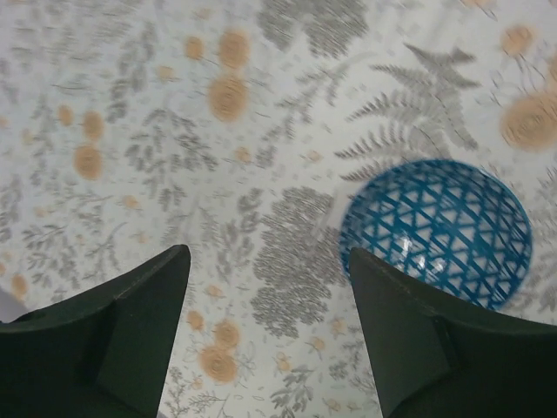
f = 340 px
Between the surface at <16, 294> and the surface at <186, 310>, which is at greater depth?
The surface at <16, 294>.
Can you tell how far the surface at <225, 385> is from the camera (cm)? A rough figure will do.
38 centimetres.
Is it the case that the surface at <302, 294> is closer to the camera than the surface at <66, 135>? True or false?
True.
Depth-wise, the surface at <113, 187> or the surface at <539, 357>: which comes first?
The surface at <539, 357>.
